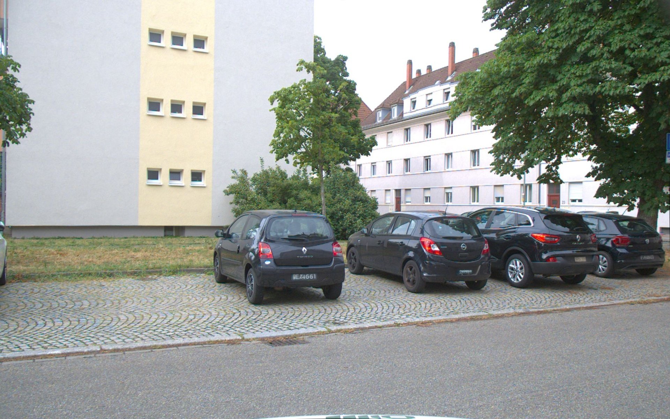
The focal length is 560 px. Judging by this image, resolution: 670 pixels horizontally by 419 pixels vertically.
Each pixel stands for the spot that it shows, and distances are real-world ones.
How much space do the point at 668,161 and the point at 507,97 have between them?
16.9 feet

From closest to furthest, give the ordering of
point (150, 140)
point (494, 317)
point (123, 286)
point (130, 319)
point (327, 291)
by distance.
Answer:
point (130, 319) < point (494, 317) < point (327, 291) < point (123, 286) < point (150, 140)

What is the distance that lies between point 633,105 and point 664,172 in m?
5.63

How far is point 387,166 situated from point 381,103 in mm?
7555

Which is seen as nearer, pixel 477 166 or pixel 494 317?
pixel 494 317

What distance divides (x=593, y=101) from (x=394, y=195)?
43012 millimetres

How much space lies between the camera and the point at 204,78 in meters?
24.3

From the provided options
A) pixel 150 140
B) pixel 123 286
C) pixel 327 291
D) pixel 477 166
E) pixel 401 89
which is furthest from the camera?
pixel 401 89

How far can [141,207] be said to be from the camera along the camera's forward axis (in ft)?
76.2

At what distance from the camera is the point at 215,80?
2456 centimetres

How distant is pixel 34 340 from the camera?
6816 millimetres

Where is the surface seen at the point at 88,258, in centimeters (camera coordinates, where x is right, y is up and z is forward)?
(-640, -128, 1432)

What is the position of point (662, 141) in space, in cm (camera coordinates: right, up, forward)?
(951, 182, 1667)

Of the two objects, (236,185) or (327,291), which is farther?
(236,185)

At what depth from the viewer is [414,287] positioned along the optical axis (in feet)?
35.5

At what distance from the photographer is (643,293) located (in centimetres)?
1132

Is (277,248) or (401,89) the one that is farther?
(401,89)

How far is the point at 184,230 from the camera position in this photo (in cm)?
2432

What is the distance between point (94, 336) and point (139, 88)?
59.1 ft

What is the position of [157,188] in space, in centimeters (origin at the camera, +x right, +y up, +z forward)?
(-762, 71, 2350)

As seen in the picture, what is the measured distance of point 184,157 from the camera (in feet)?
78.7

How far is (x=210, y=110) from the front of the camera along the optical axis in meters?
24.5

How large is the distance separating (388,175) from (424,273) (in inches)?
2039
